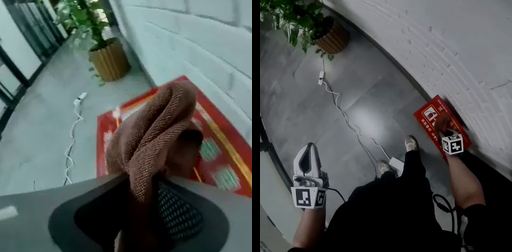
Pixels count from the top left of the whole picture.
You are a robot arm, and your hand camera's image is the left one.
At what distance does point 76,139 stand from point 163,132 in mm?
1099

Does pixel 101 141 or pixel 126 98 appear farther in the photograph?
pixel 126 98

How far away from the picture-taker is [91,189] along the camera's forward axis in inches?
3.21

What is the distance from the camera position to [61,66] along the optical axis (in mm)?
2693

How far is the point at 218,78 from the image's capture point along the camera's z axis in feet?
0.651

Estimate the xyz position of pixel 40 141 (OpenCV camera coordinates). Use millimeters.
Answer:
(-890, 166, 1313)

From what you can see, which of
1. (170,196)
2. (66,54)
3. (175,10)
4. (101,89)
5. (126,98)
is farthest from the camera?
(66,54)

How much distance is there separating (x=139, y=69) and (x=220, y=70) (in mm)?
1328

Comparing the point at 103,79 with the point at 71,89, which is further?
the point at 71,89

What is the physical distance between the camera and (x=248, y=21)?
0.086 m

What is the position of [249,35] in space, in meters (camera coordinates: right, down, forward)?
(0.140, -0.104, 0.095)

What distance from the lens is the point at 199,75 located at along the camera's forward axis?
26.8 centimetres

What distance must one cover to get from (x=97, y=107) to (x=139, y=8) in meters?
0.912

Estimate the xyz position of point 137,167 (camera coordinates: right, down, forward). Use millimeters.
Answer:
(8, 31, 99)

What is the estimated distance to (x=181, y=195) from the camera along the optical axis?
0.070 metres

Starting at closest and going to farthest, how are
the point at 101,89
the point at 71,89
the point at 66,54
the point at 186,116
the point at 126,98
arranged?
the point at 186,116 → the point at 126,98 → the point at 101,89 → the point at 71,89 → the point at 66,54

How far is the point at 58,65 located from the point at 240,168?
359.4 centimetres

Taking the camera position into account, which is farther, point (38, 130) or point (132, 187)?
point (38, 130)

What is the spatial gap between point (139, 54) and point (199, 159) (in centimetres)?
125.5

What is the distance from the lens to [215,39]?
160 mm

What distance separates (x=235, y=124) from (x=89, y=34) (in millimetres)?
1391

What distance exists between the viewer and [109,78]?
1.442 m

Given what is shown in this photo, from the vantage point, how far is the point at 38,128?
1.482 meters
